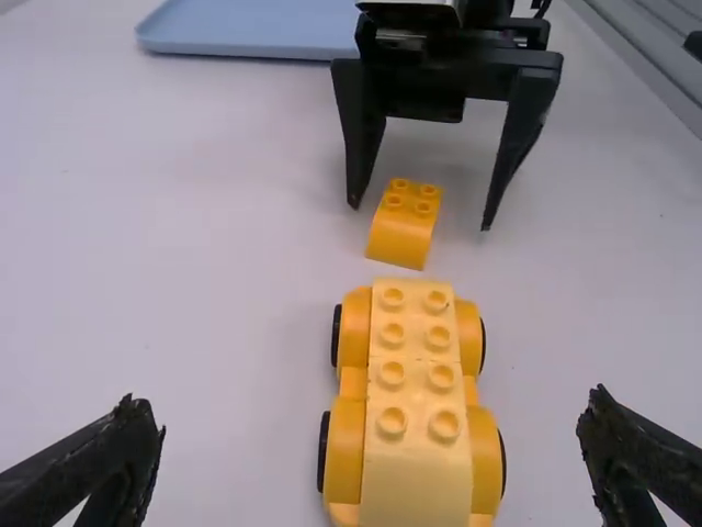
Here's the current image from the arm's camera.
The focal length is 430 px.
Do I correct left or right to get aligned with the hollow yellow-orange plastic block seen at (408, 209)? right
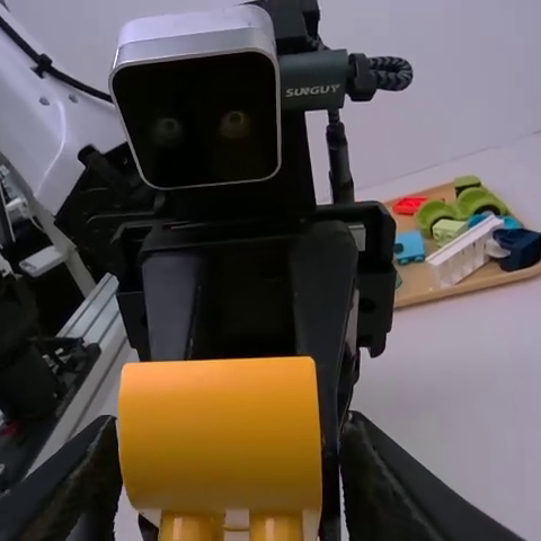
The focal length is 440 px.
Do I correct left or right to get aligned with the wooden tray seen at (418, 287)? right
